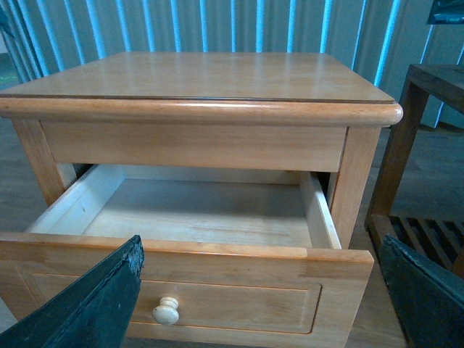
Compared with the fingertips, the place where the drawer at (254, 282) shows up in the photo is lower.
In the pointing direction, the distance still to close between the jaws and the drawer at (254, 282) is 0.11 meters.
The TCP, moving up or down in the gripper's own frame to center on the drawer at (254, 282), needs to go 0.15 meters down.
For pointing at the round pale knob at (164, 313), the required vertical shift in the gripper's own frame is down.
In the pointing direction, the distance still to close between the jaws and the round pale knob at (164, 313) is 0.10 meters.
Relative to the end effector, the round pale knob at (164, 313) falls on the left.
